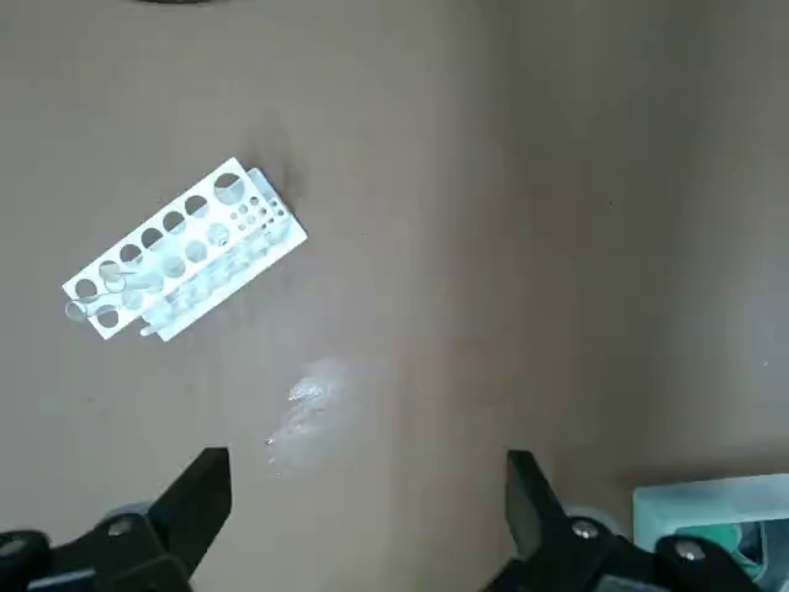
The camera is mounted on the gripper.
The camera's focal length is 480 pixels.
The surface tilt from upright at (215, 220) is 87°.
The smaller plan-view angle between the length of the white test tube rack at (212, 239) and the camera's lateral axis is 34°.
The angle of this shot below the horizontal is 81°.
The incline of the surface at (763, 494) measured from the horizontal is 87°.
